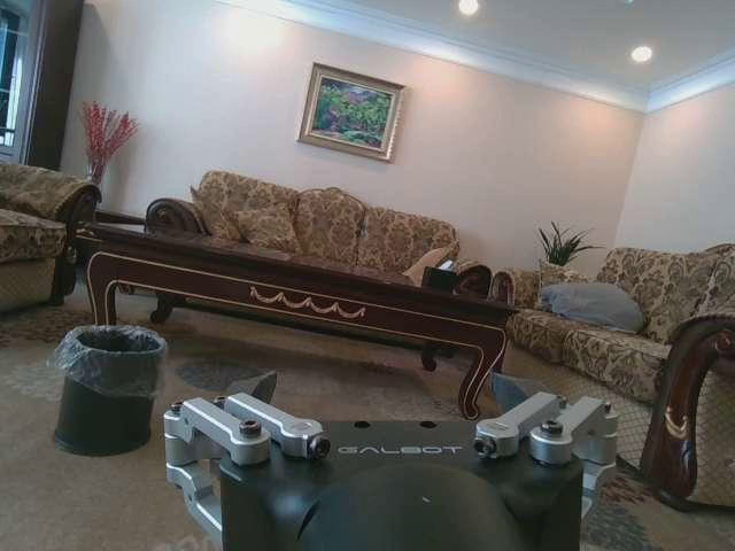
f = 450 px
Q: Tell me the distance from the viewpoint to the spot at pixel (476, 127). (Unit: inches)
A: Around 151.5 in.
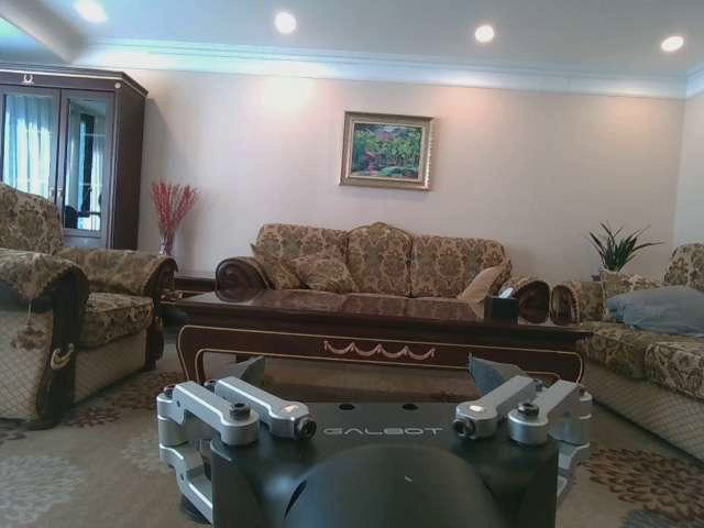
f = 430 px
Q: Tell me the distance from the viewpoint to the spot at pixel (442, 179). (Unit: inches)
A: Around 148.9 in.
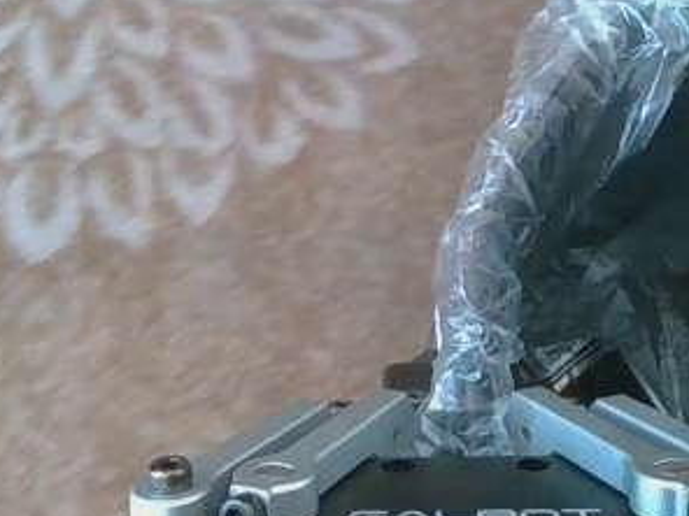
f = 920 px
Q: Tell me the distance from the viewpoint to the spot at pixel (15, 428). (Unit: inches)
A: Around 18.0 in.
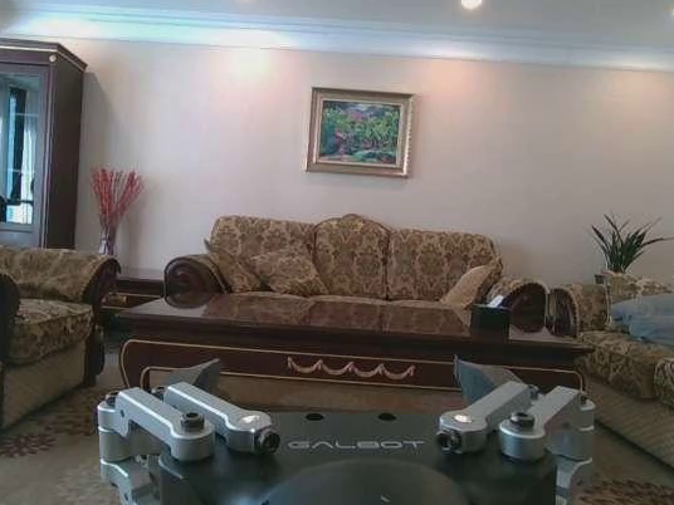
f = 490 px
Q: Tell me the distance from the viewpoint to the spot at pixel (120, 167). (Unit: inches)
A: Around 148.0 in.
